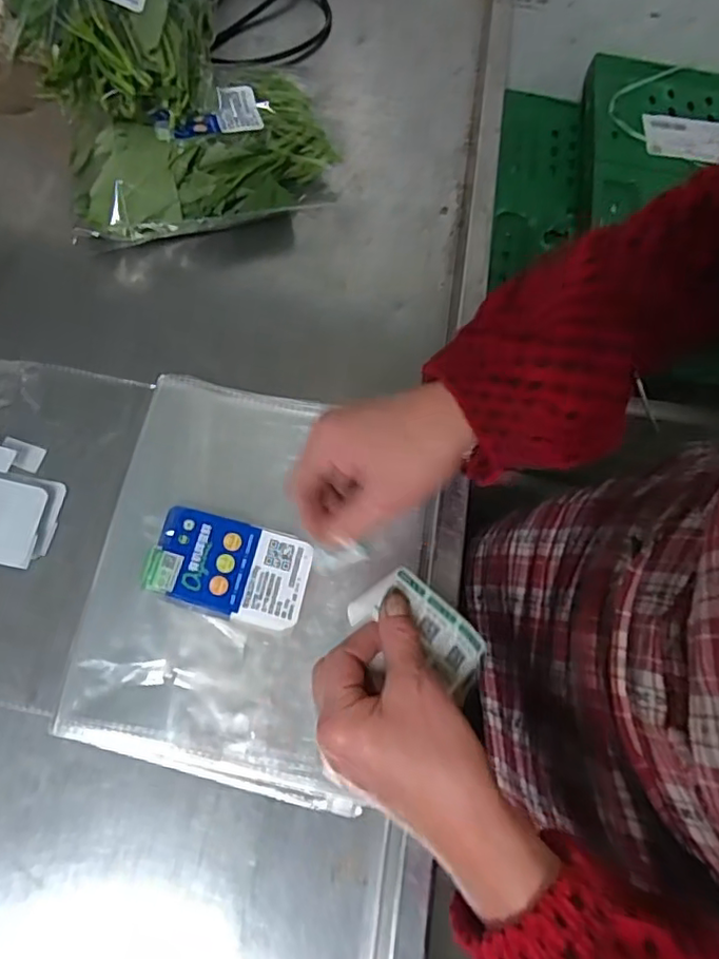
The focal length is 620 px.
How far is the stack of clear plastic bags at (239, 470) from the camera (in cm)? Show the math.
Edges: (299, 400), (203, 778)
True span ≈ 27.4 cm
Apparent span = sqrt((299 - 203)^2 + (778 - 400)^2) = 390 px
Depth = focal length * true span / apparent span = 620 * 27.4 / 390 = 43.6 cm
